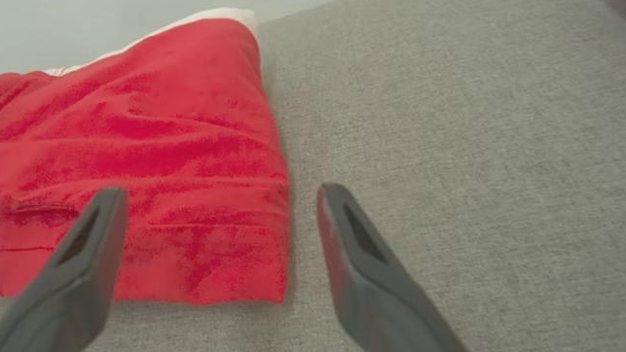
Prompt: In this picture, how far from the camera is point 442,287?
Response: 17.5 centimeters

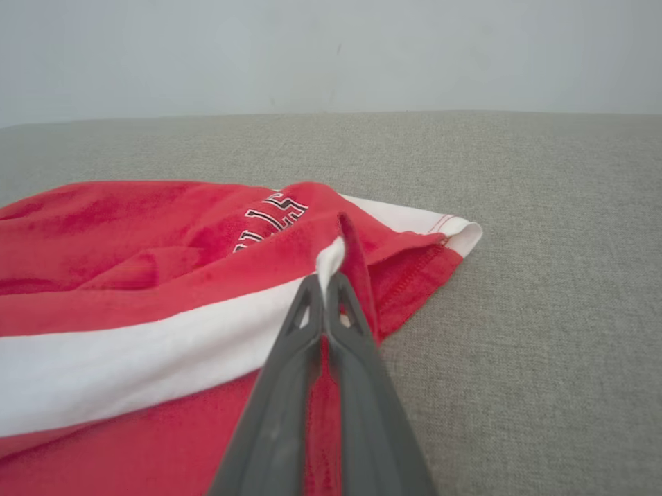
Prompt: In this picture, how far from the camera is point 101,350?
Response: 12.1 centimeters

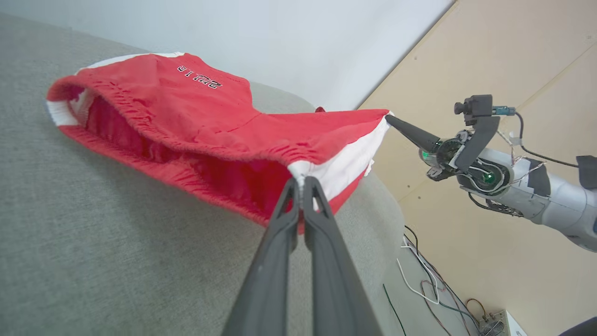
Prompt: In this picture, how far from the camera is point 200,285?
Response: 16.8 centimeters

